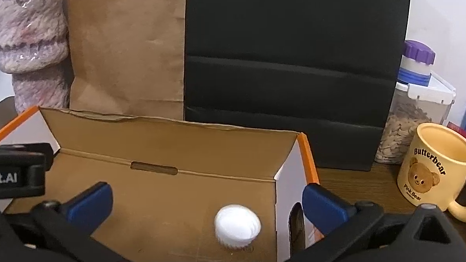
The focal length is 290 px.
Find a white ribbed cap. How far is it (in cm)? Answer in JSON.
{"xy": [237, 227], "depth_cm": 25.0}
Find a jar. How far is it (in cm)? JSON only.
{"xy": [412, 107], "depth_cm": 31.0}
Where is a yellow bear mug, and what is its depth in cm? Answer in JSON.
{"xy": [439, 172], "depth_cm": 24.9}
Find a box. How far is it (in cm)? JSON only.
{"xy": [308, 154], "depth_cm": 25.8}
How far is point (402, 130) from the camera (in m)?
0.33
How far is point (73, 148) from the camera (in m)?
0.36
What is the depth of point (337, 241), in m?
0.07
